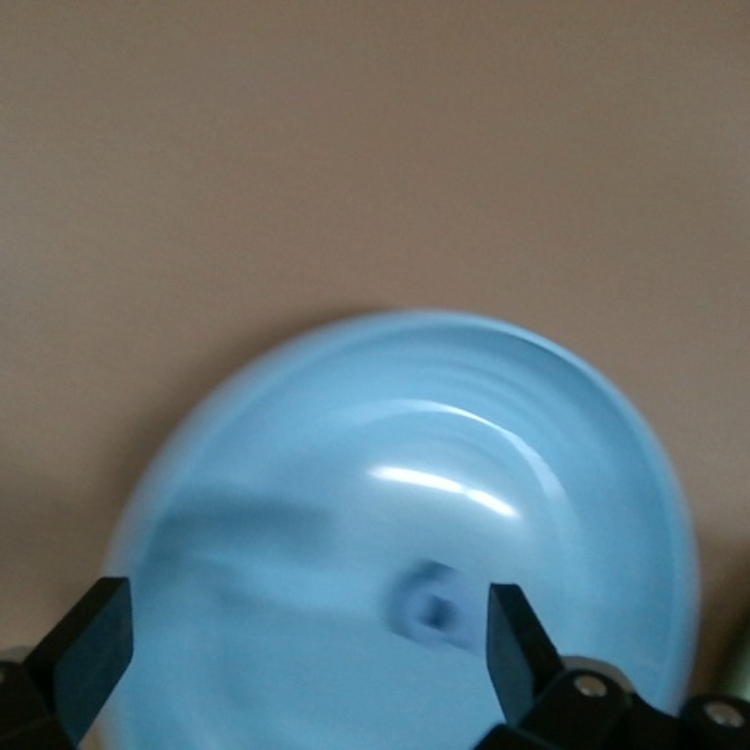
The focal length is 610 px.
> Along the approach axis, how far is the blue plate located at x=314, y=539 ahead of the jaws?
approx. 38 millimeters
